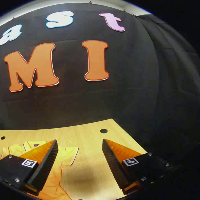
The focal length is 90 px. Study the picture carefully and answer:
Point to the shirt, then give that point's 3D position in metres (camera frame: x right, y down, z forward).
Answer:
[63,155], at (-0.171, 0.337, 0.355)

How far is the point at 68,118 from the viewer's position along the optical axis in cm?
62.9

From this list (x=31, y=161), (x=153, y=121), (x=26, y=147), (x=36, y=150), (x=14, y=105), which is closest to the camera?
(x=31, y=161)

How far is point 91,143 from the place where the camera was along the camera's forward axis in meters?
0.468

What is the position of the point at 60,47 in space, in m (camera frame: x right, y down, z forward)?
(-0.216, -0.375, 0.419)

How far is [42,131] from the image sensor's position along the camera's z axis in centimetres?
54.8

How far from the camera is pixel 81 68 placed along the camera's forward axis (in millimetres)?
525

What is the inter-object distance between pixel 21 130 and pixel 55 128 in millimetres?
330

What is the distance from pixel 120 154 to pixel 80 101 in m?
0.547

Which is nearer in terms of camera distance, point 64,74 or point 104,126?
point 64,74

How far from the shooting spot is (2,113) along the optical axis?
1.224ft

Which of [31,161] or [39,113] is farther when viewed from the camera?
[39,113]

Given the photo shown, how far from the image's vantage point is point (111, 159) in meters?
0.090

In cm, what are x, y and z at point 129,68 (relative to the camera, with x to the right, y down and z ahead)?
(25.2, -27.9, 64.7)

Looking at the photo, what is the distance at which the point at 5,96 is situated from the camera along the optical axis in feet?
1.158

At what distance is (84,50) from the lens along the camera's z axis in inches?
19.12

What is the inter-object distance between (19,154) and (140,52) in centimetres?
117.2

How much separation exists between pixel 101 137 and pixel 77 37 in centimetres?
75.4
